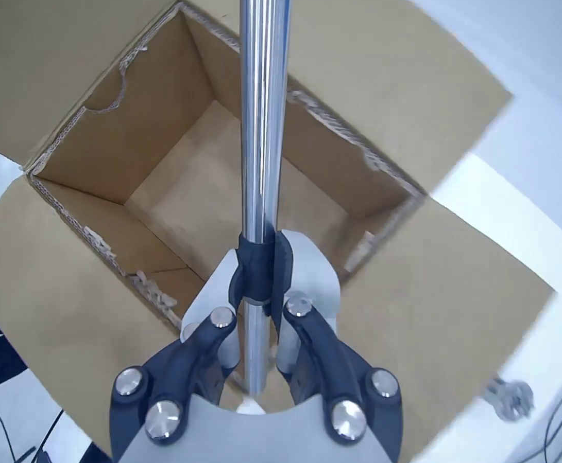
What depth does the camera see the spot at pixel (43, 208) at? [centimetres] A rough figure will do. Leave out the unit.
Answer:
21
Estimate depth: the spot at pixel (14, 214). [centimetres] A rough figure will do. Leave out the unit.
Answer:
21
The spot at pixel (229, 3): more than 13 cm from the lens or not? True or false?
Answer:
true
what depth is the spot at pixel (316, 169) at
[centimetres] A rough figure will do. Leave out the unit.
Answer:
32
